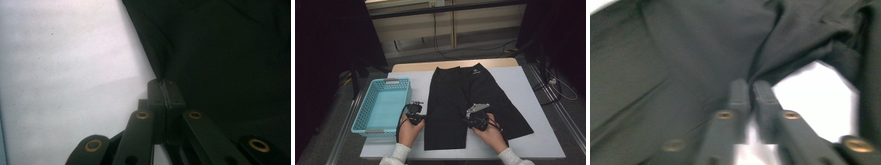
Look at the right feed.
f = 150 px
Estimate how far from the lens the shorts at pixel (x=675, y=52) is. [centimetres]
About 15.2 centimetres.
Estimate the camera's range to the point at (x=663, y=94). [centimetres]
About 12.4 centimetres.
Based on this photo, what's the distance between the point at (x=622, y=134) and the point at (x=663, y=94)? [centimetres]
About 3.9 centimetres.
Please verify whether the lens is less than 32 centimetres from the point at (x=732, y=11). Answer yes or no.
Yes.
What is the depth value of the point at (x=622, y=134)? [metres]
About 0.105 metres.
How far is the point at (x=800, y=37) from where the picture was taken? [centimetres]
About 11.7 centimetres.
